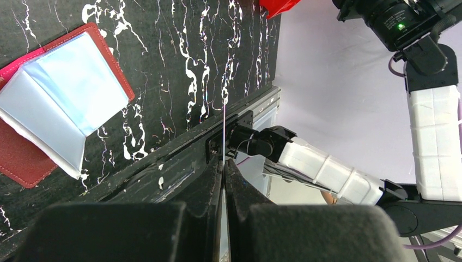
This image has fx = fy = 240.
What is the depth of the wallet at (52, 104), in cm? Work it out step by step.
True size ≈ 11.2 cm
Opposite edges: (27, 54), (81, 161)
Size in the image = √((81 − 27)² + (161 − 54)²) = 120 px
Distance from the camera = focal length × true size ÷ size in the image = 240 × 11.2 ÷ 120 = 22.4 cm
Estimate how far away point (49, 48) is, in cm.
22.4
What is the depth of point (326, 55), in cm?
64.9
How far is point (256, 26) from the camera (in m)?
0.547
